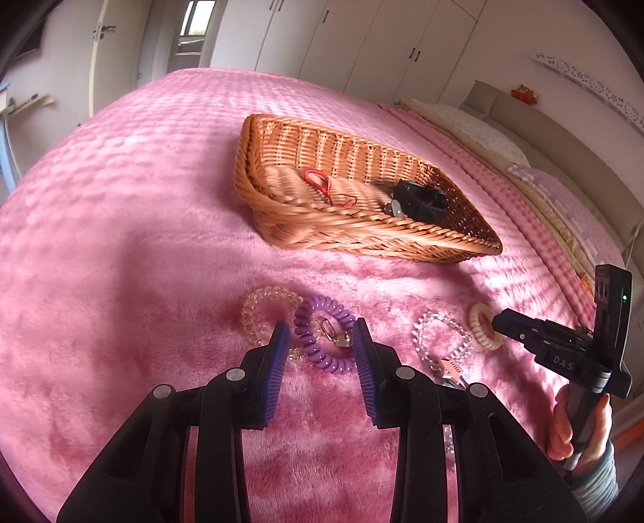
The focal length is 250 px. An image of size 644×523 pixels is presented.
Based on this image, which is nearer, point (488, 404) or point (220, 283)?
point (488, 404)

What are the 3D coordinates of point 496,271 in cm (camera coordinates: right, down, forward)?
(27.2, 0.8, 31.7)

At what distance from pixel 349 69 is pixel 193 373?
2.240 metres

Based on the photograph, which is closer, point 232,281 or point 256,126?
point 232,281

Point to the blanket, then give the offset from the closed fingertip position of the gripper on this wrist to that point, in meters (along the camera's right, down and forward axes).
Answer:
(121,241), offset (-0.153, -0.053, 0.012)

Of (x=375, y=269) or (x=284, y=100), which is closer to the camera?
(x=375, y=269)

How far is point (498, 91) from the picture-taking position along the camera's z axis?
1.105 m

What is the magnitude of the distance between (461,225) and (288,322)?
0.261 metres

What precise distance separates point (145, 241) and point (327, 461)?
191mm

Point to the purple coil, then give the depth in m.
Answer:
(324, 336), 0.157 m

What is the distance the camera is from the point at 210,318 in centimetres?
13.7

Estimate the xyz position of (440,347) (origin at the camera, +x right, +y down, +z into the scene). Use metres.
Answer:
(0.099, 0.068, 0.182)

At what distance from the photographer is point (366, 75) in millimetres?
1623

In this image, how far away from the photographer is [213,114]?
353 mm

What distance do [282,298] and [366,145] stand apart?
0.791 feet

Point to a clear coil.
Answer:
(264, 312)

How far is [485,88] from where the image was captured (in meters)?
1.192

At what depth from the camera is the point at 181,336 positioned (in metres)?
0.122

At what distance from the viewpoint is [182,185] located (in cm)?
20.6

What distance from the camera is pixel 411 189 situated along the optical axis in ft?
1.006
